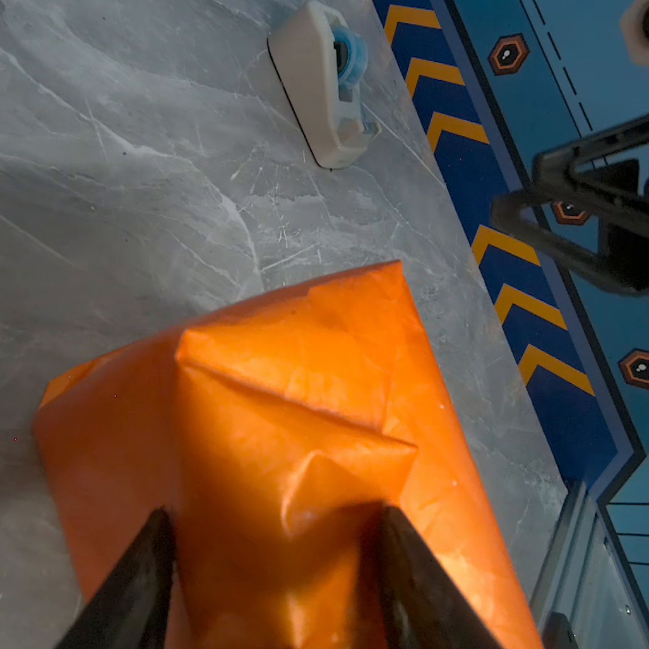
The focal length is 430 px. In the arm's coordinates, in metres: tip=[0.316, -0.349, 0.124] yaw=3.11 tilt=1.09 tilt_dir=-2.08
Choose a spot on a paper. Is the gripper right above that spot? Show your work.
Paper: at (276, 419)
Where the gripper would land: (272, 537)
Offset right in the image ≈ -0.016 m
Offset up in the image ≈ 0.020 m
Image right, in the arm's axes = (cos(yaw), sin(yaw)) = (cos(3.11), sin(3.11)) = (-1.000, 0.032)
Image up, in the arm's axes = (-sin(yaw), cos(yaw)) = (-0.032, -1.000)
Move = offset right · image right + offset up · image up = -0.016 · (-1.000, 0.032) + 0.020 · (-0.032, -1.000) = (0.015, -0.021) m
Target = tip + move = (0.316, -0.349) + (0.015, -0.021) = (0.331, -0.370) m
Distance to move = √(0.015² + (-0.021)²) = 0.026 m
Lined up (within 0.02 m)? 0.026 ≥ 0.02, so no
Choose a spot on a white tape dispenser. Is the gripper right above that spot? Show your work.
White tape dispenser: at (324, 84)
Where the gripper would land: (272, 537)
Offset right in the image ≈ 0.122 m
Offset up in the image ≈ 0.290 m
Image right, in the arm's axes = (cos(yaw), sin(yaw)) = (cos(3.11), sin(3.11)) = (-1.000, 0.032)
Image up, in the arm's axes = (-sin(yaw), cos(yaw)) = (-0.032, -1.000)
Move = offset right · image right + offset up · image up = 0.122 · (-1.000, 0.032) + 0.290 · (-0.032, -1.000) = (-0.131, -0.286) m
Target = tip + move = (0.316, -0.349) + (-0.131, -0.286) = (0.185, -0.635) m
Distance to move = √((-0.131)² + (-0.286)²) = 0.315 m
Lined up (within 0.02 m)? 0.315 ≥ 0.02, so no
